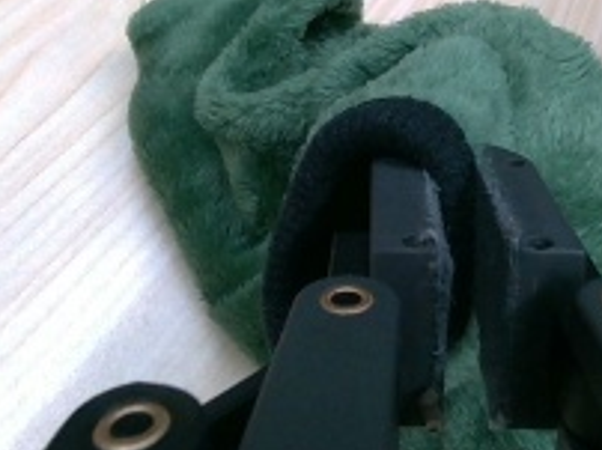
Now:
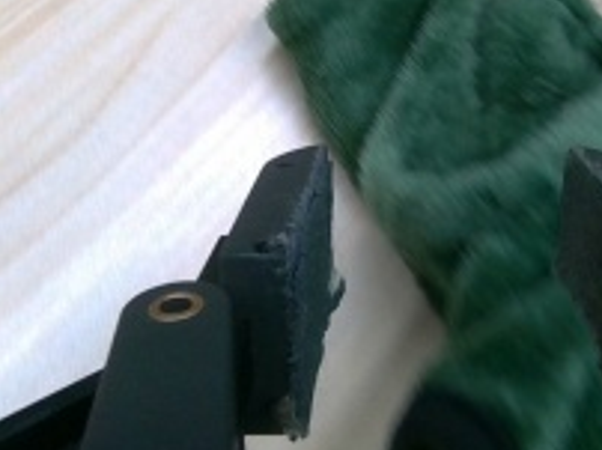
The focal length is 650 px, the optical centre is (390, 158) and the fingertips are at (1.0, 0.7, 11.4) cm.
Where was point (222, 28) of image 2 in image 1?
[89, 60]
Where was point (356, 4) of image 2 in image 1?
[204, 8]
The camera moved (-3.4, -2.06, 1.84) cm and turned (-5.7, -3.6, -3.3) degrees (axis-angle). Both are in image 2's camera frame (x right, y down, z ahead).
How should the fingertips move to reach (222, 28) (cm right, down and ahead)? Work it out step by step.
Match in image 1: (89, 60)
Lens distortion: small
Corrected for the turn = (89, 60) rotated by (5.7, 3.6, 3.3) degrees = (139, -20)
Disparity in x = 139 - 222 = -83 px
Pixels from centre = 139 - 390 = -251 px
Depth = (focal length * move right - pixels from centre * move ahead) / disparity = (650 * (-3.4) - (-251) * 1.84) / (-83) = (-2210 - (-461.84)) / (-83) = -1748.16 / (-83) = 21.1 cm
Right of the camera = (x - centre x) * depth / focal length = (222 - 390) * 21.1 / 650 = -5.5 cm
Down from the camera = (y - centre y) * depth / focal length = (28 - 158) * 21.1 / 650 = -4.2 cm
Offset = (right, down, depth) - fingertips = (-5.5, -4.2, 21.1) - (1.0, 0.7, 11.4) = (-6.5, -4.9, 9.7) cm
Would the fingertips close on that exact spot? no
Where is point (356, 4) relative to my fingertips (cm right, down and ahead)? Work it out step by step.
Match in image 1: (204, 8)
Lens distortion: small
Corrected for the turn = (204, 8) rotated by (5.7, 3.6, 3.3) degrees = (254, -69)
Disparity in x = 254 - 356 = -102 px
Pixels from centre = 254 - 390 = -136 px
Depth = (focal length * move right - pixels from centre * move ahead) / disparity = (650 * (-3.4) - (-136) * 1.84) / (-102) = (-2210 - (-250.24)) / (-102) = -1959.76 / (-102) = 19.2 cm
Right of the camera = (x - centre x) * depth / focal length = (356 - 390) * 19.2 / 650 = -1.0 cm
Down from the camera = (y - centre y) * depth / focal length = (4 - 158) * 19.2 / 650 = -4.5 cm
Offset = (right, down, depth) - fingertips = (-1.0, -4.5, 19.2) - (1.0, 0.7, 11.4) = (-2.0, -5.2, 7.8) cm
Would the fingertips close on that exact spot? no
